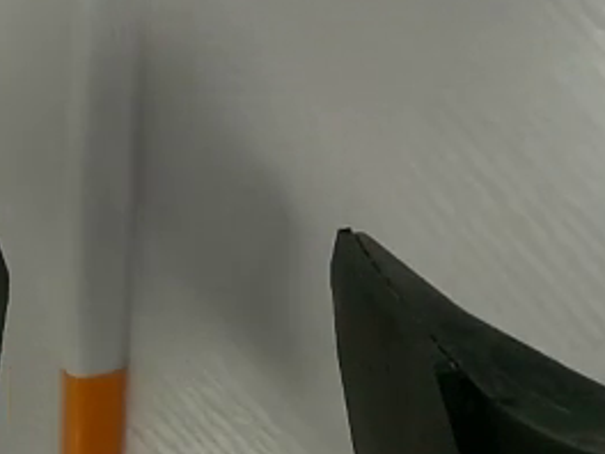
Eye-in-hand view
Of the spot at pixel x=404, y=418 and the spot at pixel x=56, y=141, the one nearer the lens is the spot at pixel x=404, y=418.
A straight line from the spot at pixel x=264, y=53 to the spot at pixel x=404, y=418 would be 91 mm long.
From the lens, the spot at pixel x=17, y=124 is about 179 mm away.
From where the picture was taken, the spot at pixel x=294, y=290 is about 180 mm away.
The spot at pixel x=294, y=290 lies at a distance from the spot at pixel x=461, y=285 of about 32 mm.
